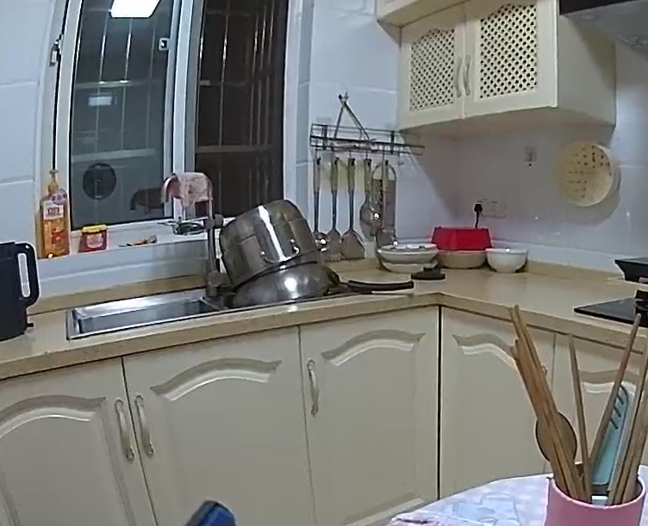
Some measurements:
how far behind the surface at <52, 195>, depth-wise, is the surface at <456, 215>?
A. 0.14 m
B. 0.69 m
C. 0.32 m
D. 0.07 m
B

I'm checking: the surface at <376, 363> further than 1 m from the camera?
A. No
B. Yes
B

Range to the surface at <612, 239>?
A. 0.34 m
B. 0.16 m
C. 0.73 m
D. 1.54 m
D

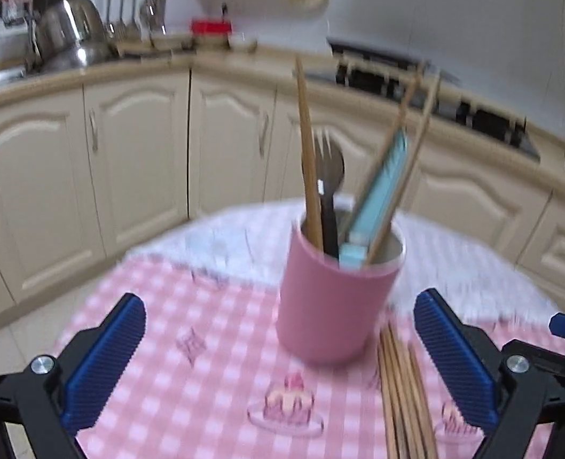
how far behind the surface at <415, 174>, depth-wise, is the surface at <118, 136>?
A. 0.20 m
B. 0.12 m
A

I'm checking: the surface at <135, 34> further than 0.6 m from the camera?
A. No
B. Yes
B

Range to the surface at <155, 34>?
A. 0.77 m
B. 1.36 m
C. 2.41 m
B

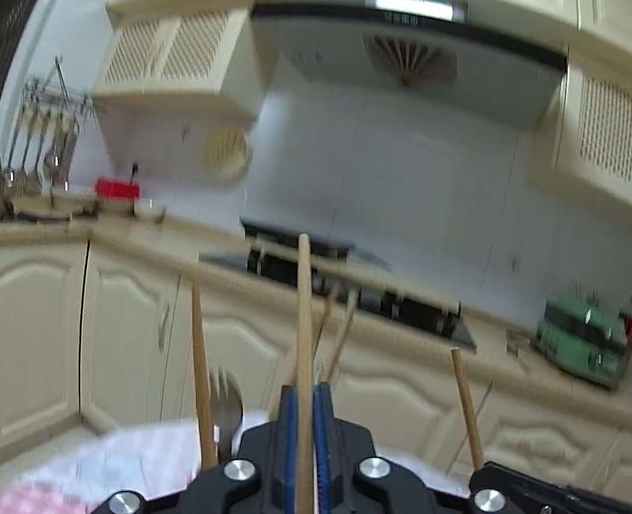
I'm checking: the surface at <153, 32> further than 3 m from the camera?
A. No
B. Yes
A

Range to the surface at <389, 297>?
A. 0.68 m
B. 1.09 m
B

